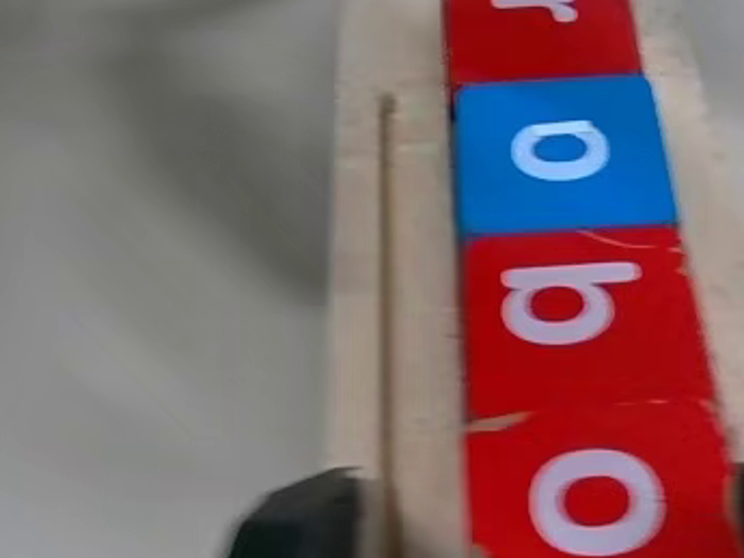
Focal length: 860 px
For a two-finger grasp, how wide is the blue block at (598,173)? Answer in a sentence.
The real-world width of the blue block at (598,173) is close to 1.2 in.
Estimate depth: the blue block at (598,173). Answer in a sentence.
Seen from the camera, the blue block at (598,173) lies at a depth of 4.9 in.
